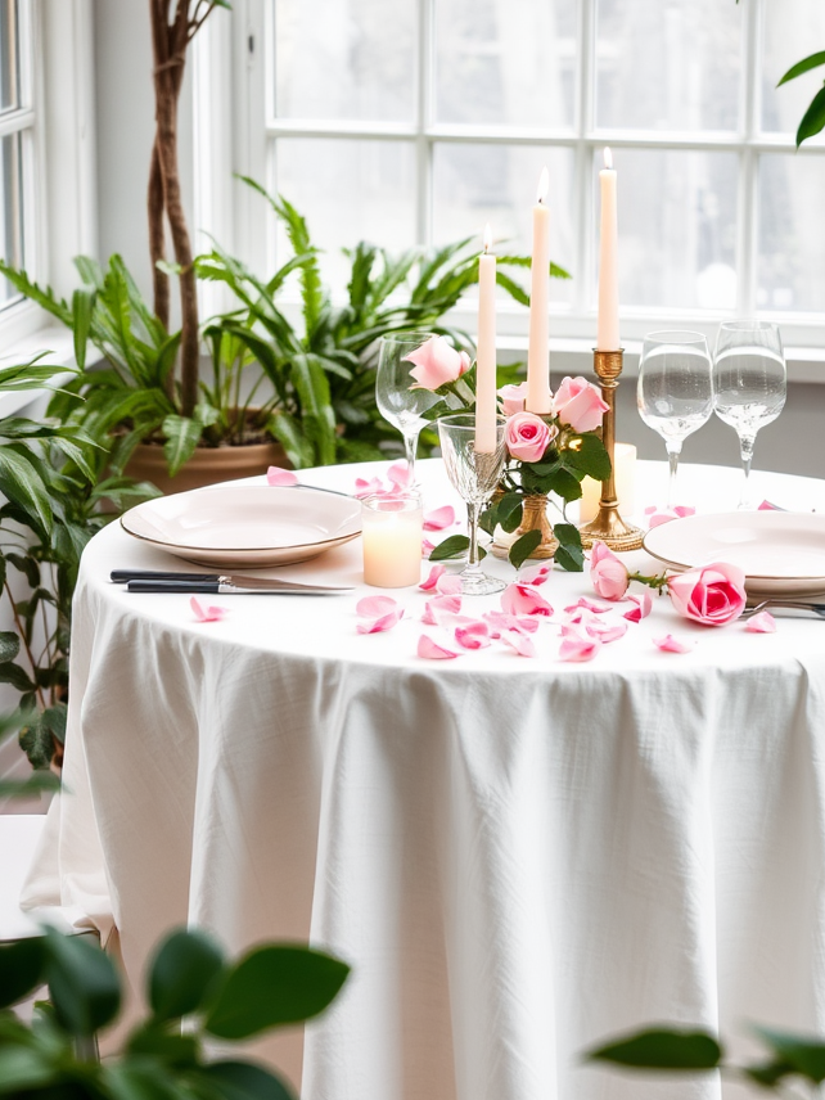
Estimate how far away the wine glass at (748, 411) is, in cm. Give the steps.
Edge pixels: (748, 322), (748, 507)
Actual span ≈ 20.1 cm
Span in the image = 507 - 322 = 185 px
Focal length ≈ 1830 px
Depth = focal length * actual span / span in the image = 1830 * 20.1 / 185 = 198.8 cm
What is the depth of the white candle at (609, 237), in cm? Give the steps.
Edge pixels: (609, 148), (609, 350)
Actual span ≈ 21.1 cm
Span in the image = 350 - 148 = 202 px
Depth = focal length * actual span / span in the image = 1830 * 21.1 / 202 = 191.2 cm
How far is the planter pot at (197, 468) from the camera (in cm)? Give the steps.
Edge pixels: (127, 467), (286, 465)
Actual span ≈ 27.3 cm
Span in the image = sqrt((286 - 127)^2 + (467 - 465)^2) = 159 px
Depth = focal length * actual span / span in the image = 1830 * 27.3 / 159 = 314.2 cm
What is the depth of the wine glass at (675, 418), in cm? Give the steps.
Edge pixels: (673, 330), (673, 506)
Actual span ≈ 18.7 cm
Span in the image = 506 - 330 = 176 px
Depth = focal length * actual span / span in the image = 1830 * 18.7 / 176 = 194.4 cm
